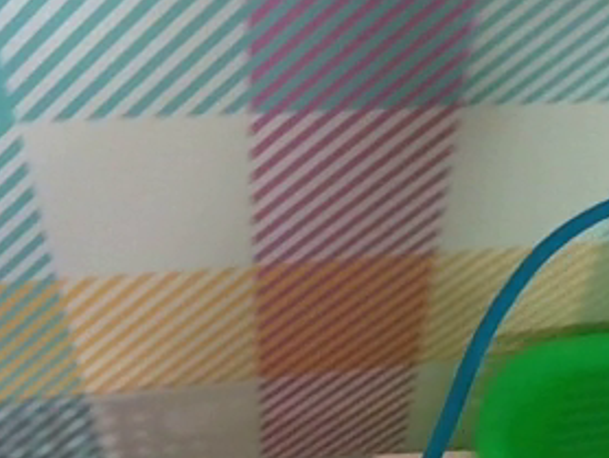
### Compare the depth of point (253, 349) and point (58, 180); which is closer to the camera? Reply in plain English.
Comparing point (253, 349) and point (58, 180), the smaller distance from the camera belongs to point (58, 180).

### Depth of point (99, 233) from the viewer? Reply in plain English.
From the viewpoint of this photo, point (99, 233) is 38.4 cm away.

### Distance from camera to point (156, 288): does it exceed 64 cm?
No

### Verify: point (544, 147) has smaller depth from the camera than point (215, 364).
Yes

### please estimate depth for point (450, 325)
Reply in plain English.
Looking through the camera, point (450, 325) is about 45.5 cm away.

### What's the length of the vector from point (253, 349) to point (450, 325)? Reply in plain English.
distance from point (253, 349) to point (450, 325) is roughly 10.4 cm

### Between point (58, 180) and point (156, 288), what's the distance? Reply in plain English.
The segment joining point (58, 180) and point (156, 288) has a length of 7.5 cm.

